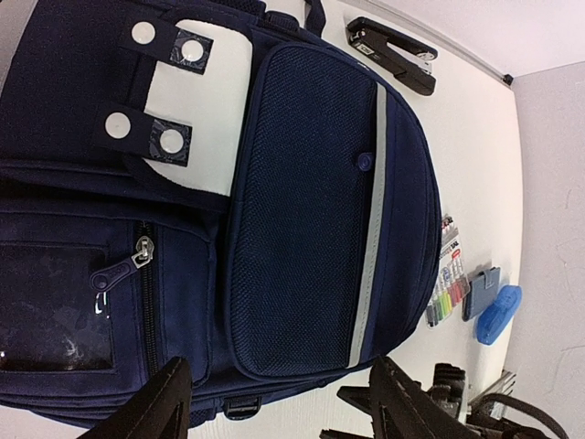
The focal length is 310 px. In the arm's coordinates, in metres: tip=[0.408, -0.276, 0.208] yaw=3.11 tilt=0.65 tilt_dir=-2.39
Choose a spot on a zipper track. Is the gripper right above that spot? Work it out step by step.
Zipper track: pixel (144, 229)
Going straight down, the gripper lands at: (208, 299)
Offset right in the picture: about -0.036 m
Offset up in the picture: about 0.044 m
Picture right, in the arm's axes = (cos(yaw), sin(yaw)) = (cos(3.11), sin(3.11)) = (-1.000, 0.032)
Picture up, in the arm's axes = (-sin(yaw), cos(yaw)) = (-0.032, -1.000)
Move = offset right * picture right + offset up * picture up = -0.036 * (-1.000, 0.032) + 0.044 * (-0.032, -1.000) = (0.035, -0.045) m
Goal = tip + move = (0.408, -0.276) + (0.035, -0.045) = (0.443, -0.321) m
Distance to move = sqrt(0.035^2 + (-0.045)^2) = 0.057 m
Lined up (within 0.02 m)? 0.057 >= 0.02, so no
